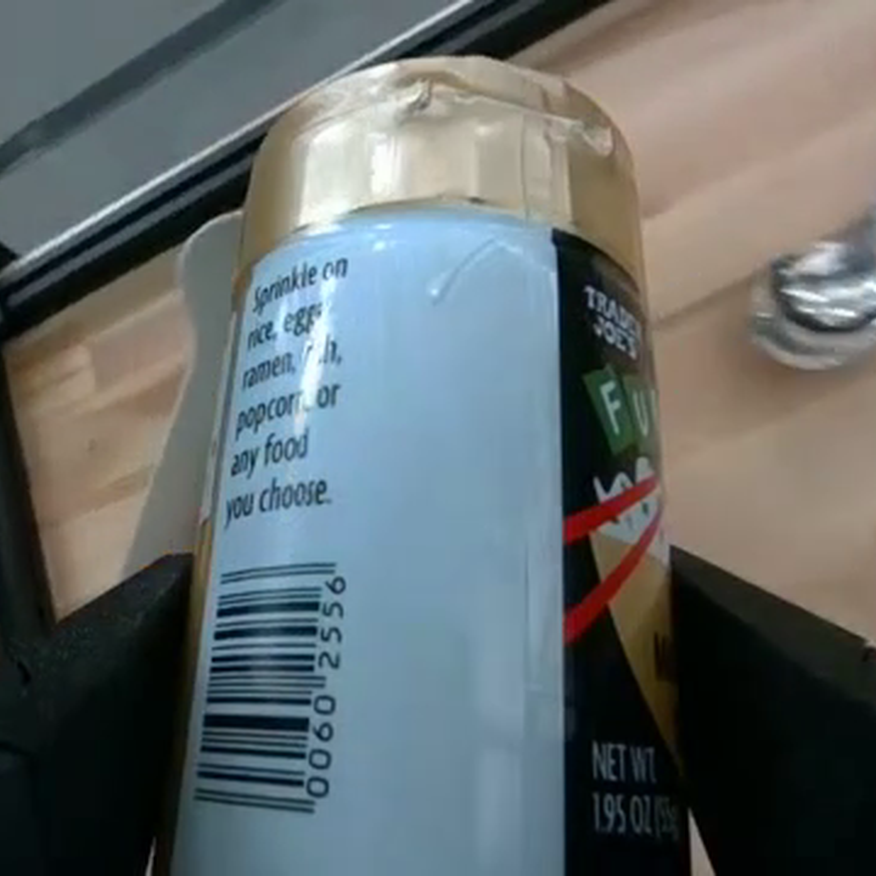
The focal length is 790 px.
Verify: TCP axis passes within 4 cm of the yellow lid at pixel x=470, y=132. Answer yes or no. No.
